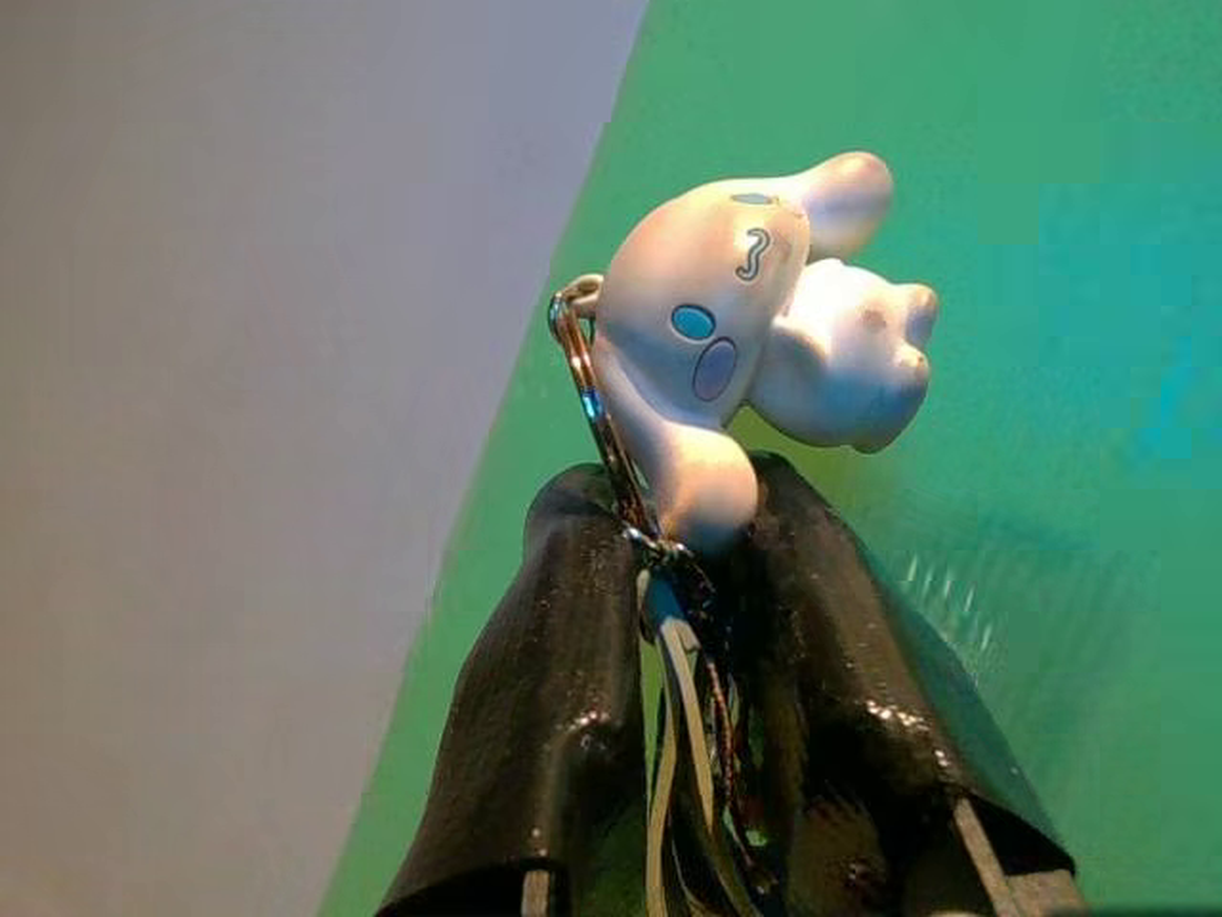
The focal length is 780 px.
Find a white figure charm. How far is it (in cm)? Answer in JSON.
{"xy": [732, 306], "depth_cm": 8.6}
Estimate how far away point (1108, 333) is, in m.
0.118
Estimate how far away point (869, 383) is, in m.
0.091
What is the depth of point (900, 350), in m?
0.093
